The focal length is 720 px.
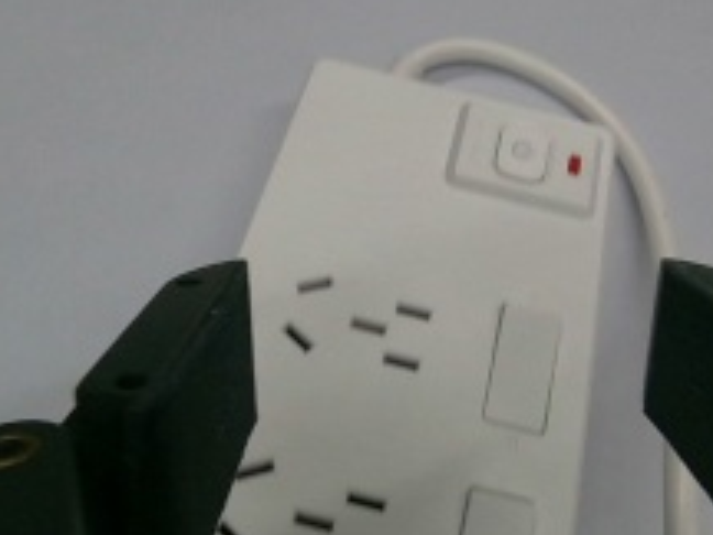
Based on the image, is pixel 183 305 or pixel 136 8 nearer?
pixel 183 305

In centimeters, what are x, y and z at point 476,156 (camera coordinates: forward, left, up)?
(18.3, -3.1, 2.8)

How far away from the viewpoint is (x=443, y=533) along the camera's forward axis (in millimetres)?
138

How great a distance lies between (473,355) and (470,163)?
0.170 ft

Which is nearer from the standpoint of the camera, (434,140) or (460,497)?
(460,497)

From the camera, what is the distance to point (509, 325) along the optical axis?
0.531 ft

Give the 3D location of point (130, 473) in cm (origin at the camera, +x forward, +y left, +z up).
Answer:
(7.2, 2.3, -2.1)

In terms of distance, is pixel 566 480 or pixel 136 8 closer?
pixel 566 480

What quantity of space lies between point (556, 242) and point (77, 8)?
0.172 m

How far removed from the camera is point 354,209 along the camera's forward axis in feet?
0.578

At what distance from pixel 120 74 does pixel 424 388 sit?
142mm

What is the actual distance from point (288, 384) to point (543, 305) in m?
0.061

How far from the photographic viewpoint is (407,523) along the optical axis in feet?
0.456

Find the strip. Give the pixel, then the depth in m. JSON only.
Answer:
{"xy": [434, 407], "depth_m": 0.151}

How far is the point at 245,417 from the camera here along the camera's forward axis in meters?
0.099

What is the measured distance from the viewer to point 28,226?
0.652 ft

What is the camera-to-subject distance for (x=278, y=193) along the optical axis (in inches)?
7.00

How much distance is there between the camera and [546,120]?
0.625ft
